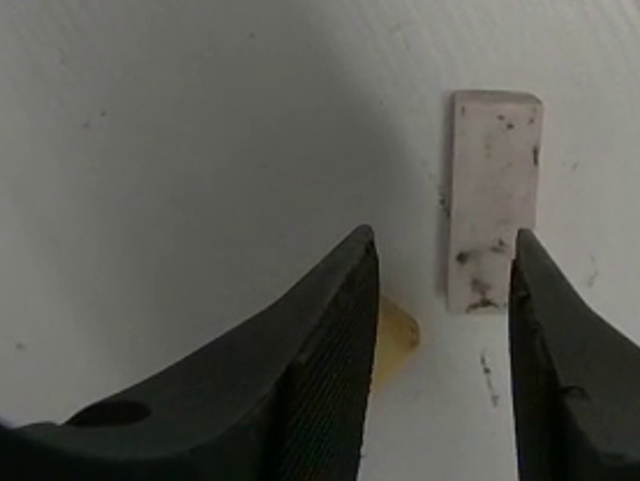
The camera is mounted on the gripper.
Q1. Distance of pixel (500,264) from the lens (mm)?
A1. Depth: 218mm.

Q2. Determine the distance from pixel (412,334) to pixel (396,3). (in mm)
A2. That's roughly 83mm.

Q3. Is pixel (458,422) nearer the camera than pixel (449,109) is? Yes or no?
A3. No

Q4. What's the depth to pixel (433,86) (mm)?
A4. Roughly 213mm.

